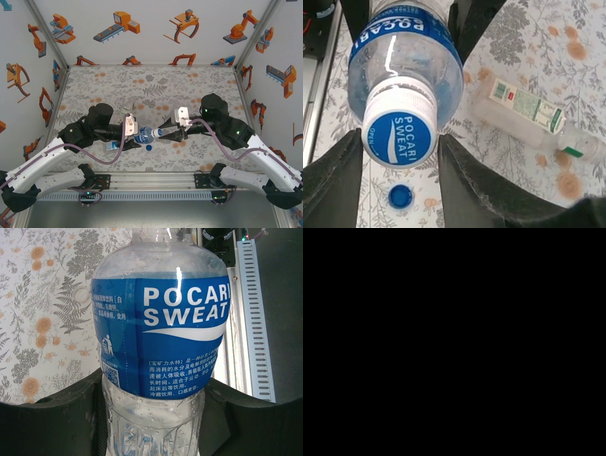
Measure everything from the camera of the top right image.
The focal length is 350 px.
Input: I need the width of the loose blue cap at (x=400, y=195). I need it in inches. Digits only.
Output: 1.4
